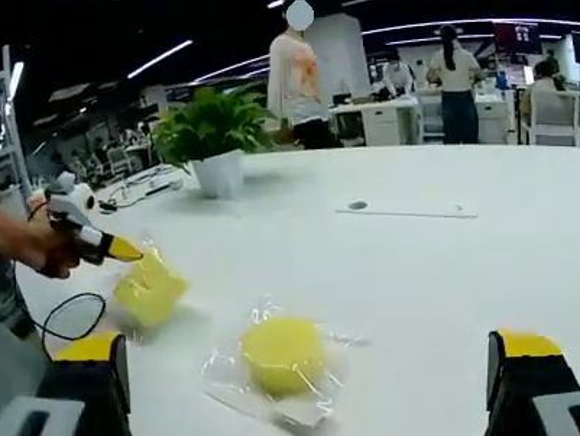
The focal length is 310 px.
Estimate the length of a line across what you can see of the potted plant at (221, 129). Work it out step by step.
Physical size: about 27.6 cm
Edge pixels: (190, 166), (252, 94)
Apparent size = sqrt((252 - 190)^2 + (166 - 94)^2) = 95 px
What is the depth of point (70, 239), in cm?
34.0
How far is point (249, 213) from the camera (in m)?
0.711
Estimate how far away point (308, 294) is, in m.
0.390
